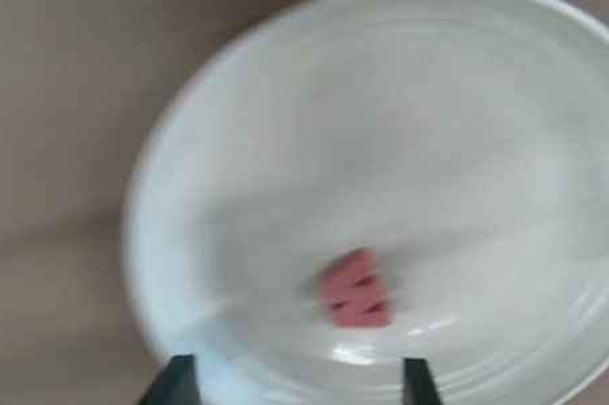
The beige plate near (573,45) is on the left or the right of the end effector?
right

how far do the fingers have to go forward to get to the beige plate near (573,45)
Round it. Say it as you would aloud.
one centimetre

